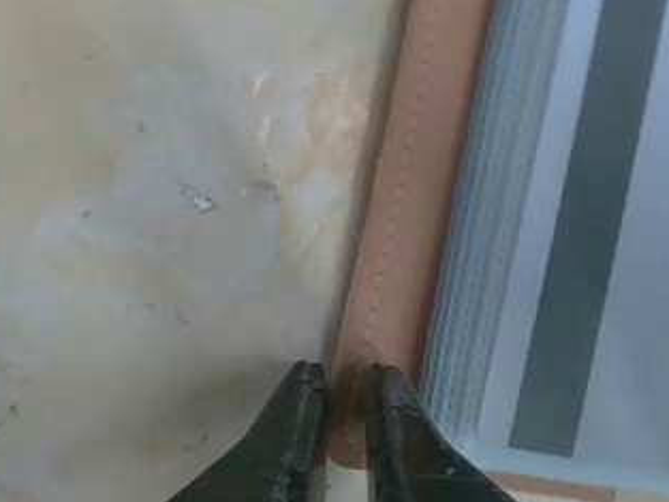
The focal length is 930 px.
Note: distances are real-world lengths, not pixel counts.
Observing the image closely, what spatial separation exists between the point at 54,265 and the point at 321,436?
49 mm

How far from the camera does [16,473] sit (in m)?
0.140

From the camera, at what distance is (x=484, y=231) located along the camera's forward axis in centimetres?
15.2

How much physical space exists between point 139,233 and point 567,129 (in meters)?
0.072

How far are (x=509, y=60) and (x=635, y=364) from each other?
0.056 metres

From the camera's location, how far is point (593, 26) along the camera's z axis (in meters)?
0.153

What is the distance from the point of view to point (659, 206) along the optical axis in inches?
6.28

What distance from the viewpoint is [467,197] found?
0.511ft

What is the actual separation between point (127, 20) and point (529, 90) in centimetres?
6.5

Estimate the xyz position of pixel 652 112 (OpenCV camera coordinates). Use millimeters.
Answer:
(55, -24, 158)

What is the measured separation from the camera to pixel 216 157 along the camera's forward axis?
5.86 inches

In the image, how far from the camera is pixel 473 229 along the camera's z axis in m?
0.154

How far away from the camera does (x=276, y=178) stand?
0.152m

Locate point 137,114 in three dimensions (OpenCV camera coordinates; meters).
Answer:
(-0.031, -0.021, 0.145)

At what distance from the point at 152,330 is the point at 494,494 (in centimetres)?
7.1

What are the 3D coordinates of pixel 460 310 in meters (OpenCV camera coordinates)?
(0.021, 0.010, 0.152)

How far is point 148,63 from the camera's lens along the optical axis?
0.478 feet

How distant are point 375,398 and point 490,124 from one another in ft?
0.162
